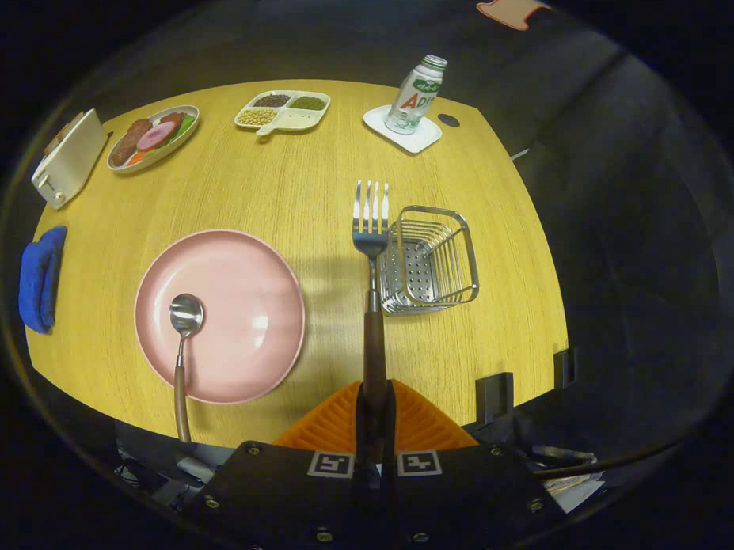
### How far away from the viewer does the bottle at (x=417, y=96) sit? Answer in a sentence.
The bottle at (x=417, y=96) appears at a camera distance of 324 mm.

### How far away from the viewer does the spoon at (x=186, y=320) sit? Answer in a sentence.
The spoon at (x=186, y=320) appears at a camera distance of 224 mm.

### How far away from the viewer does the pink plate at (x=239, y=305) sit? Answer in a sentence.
The pink plate at (x=239, y=305) appears at a camera distance of 261 mm.

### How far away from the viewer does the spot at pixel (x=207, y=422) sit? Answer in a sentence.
The spot at pixel (x=207, y=422) appears at a camera distance of 202 mm.

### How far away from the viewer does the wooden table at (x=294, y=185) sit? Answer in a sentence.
The wooden table at (x=294, y=185) appears at a camera distance of 337 mm.

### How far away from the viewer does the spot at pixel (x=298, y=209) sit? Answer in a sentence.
The spot at pixel (x=298, y=209) appears at a camera distance of 327 mm.

